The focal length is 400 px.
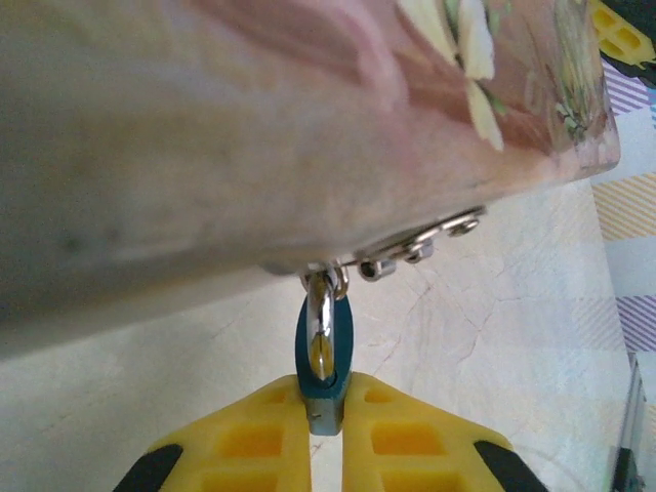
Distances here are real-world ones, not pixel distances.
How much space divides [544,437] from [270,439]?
0.288 m

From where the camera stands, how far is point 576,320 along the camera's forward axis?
39.0 centimetres

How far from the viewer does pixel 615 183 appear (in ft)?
1.895

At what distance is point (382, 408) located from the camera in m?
0.074

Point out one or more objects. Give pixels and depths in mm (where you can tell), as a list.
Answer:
- pink tin (257, 134)
- padlock (326, 343): 70 mm

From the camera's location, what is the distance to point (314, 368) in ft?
0.232

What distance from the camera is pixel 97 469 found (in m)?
0.086

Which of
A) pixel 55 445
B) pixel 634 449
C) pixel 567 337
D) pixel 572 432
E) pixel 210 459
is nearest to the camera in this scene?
pixel 210 459

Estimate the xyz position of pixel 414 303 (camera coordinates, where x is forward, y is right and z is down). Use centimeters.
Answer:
(18.6, 4.3, 2.6)

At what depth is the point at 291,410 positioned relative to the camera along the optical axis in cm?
7.4

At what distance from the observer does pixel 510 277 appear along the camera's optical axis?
279mm

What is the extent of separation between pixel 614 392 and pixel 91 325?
566mm

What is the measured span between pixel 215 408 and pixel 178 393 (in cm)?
1.2

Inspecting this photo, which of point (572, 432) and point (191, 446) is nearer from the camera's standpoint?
point (191, 446)

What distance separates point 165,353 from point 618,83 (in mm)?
684

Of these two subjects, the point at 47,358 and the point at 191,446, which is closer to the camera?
the point at 191,446

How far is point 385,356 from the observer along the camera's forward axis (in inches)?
6.47

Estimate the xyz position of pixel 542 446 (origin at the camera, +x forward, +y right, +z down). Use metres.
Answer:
(0.278, 0.154, 0.139)
